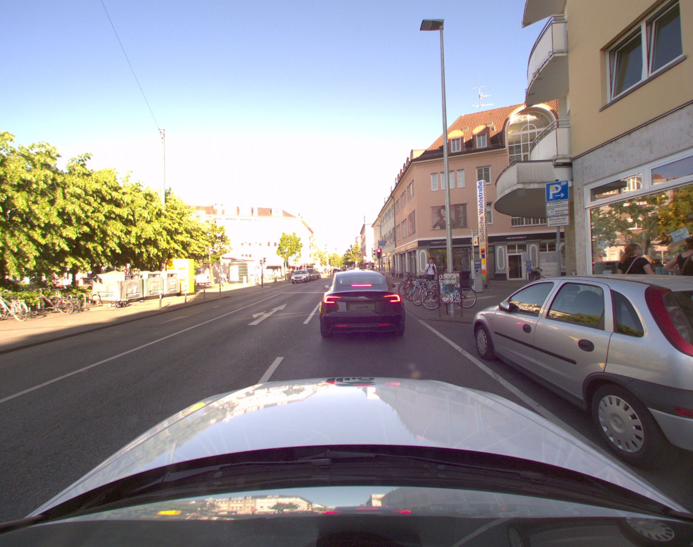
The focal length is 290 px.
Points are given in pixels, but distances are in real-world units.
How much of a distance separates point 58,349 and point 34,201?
29.1 feet

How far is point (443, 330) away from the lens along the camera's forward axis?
6862mm

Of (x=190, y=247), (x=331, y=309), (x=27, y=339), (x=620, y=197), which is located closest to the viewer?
(x=331, y=309)

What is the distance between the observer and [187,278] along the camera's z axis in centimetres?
1966

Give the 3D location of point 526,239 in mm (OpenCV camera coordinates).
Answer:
(14786, -2774, 24166)

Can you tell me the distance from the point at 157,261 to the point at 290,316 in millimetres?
13266

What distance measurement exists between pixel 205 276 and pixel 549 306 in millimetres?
36641

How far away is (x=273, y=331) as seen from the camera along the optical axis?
7.30 m

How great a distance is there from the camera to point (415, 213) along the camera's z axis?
2803 cm

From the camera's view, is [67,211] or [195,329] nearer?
[195,329]

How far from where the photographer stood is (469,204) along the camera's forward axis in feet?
84.2

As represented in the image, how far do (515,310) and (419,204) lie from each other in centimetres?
2459

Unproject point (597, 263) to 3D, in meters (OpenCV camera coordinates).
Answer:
(6.95, -0.27, 8.14)

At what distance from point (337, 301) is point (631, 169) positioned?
7.54m

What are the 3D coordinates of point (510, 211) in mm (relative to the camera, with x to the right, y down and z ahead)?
(7190, -2684, 12831)

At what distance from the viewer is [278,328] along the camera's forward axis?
301 inches

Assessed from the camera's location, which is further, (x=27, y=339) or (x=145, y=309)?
(x=145, y=309)

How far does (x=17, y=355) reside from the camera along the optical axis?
6.29 meters

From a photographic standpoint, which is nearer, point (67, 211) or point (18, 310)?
point (18, 310)

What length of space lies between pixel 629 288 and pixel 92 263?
20.0 meters

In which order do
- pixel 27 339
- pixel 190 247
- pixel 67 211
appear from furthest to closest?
pixel 190 247 → pixel 67 211 → pixel 27 339

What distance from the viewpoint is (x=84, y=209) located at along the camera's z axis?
12588mm

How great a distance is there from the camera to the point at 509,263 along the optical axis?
2480cm
